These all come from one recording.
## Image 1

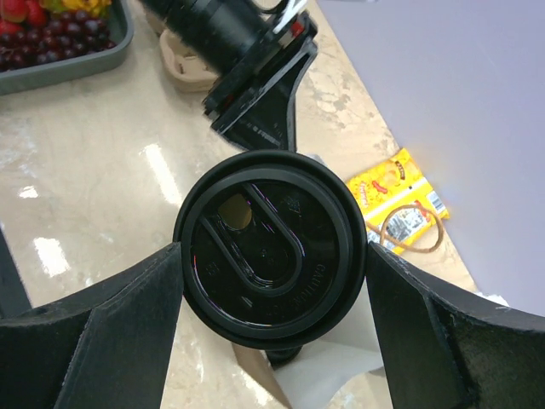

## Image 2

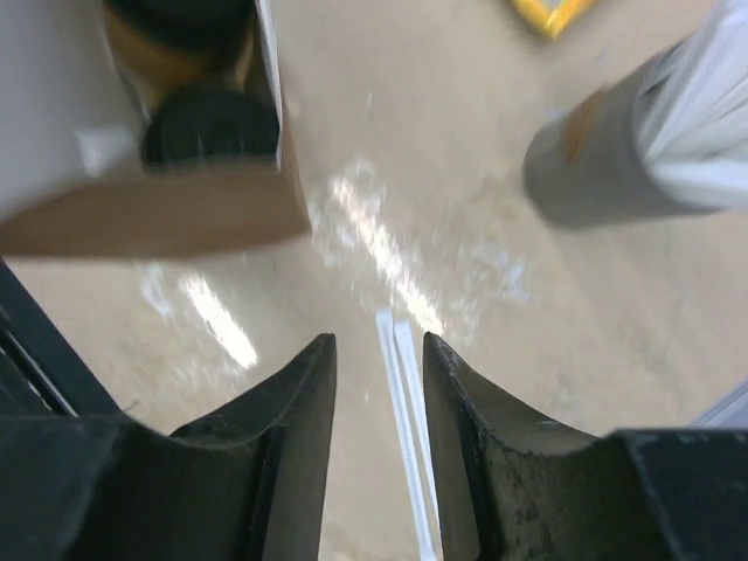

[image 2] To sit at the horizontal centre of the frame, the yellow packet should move left.
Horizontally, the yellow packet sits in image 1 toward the right.
